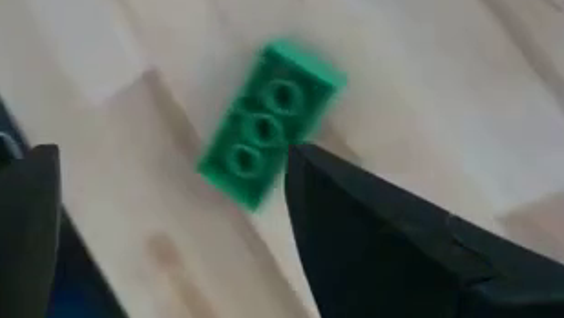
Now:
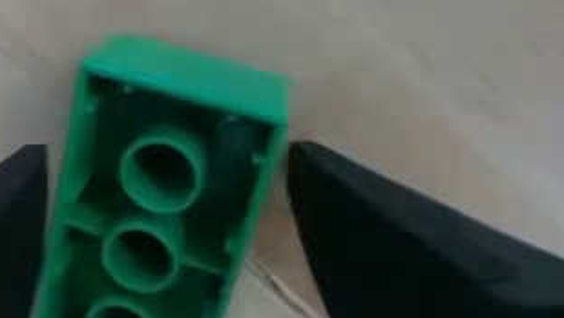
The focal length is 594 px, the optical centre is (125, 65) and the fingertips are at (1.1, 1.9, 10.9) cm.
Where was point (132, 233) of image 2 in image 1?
[261, 118]
